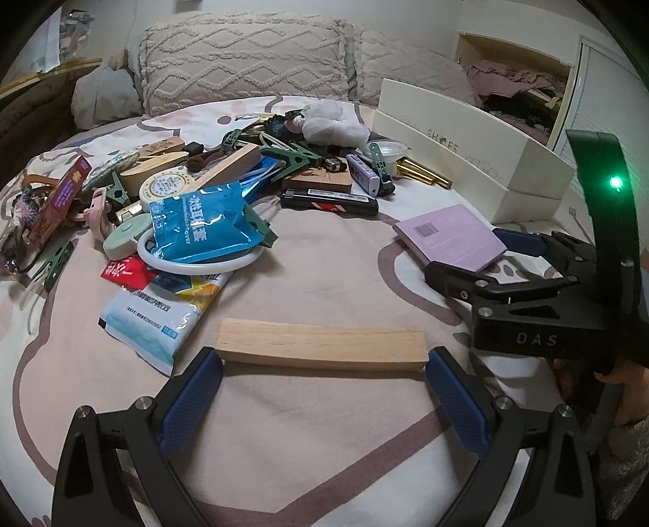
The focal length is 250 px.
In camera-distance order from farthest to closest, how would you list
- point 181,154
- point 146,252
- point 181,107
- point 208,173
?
point 181,107, point 181,154, point 208,173, point 146,252

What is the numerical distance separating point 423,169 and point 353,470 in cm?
32.2

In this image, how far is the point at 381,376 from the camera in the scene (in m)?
0.10

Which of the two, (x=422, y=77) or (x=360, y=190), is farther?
(x=422, y=77)

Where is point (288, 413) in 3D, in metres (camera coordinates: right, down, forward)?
(-0.014, 0.060, 0.087)

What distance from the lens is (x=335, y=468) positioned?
0.07 metres

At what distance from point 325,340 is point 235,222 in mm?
82

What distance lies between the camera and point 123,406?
7.2cm

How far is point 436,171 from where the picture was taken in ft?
1.04

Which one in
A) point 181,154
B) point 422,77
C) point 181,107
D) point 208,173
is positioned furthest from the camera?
point 422,77

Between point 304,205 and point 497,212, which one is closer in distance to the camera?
point 304,205

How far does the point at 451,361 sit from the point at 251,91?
2.628 feet

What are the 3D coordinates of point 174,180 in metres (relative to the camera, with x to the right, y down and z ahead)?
(-0.126, -0.072, 0.178)

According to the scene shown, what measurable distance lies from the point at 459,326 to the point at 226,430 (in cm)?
13.1

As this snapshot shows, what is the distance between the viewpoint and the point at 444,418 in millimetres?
87

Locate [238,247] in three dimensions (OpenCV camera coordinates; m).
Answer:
(-0.046, -0.009, 0.130)

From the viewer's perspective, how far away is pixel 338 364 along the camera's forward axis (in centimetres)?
9.7

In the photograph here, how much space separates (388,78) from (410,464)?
1003 millimetres

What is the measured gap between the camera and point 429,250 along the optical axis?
0.17 metres

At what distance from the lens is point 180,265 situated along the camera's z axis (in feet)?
0.36

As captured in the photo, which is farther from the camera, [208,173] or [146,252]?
[208,173]

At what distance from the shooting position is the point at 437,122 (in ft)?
0.95

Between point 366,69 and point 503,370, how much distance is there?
37.00 inches
